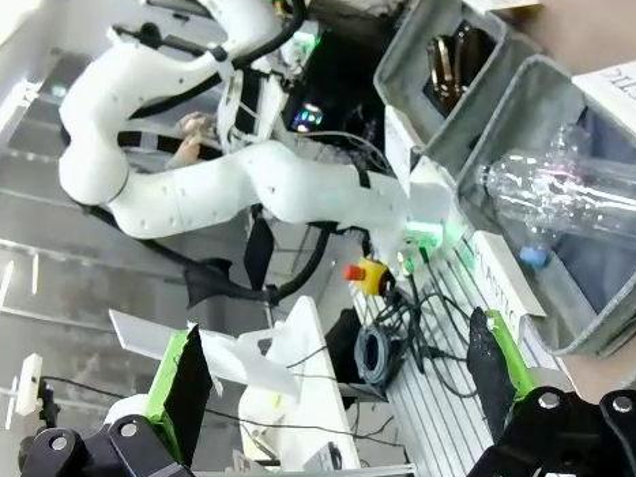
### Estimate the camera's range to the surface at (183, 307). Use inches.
Maybe 148.6 inches.

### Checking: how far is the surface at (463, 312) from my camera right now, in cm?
It's 81.4 centimetres away.

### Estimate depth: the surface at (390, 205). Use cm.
It's 90.2 centimetres away.

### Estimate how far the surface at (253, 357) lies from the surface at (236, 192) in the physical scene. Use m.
Roughly 0.484 metres.

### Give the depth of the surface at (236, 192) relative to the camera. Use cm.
Maybe 81.8 centimetres.

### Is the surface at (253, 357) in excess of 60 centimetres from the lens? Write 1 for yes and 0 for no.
1

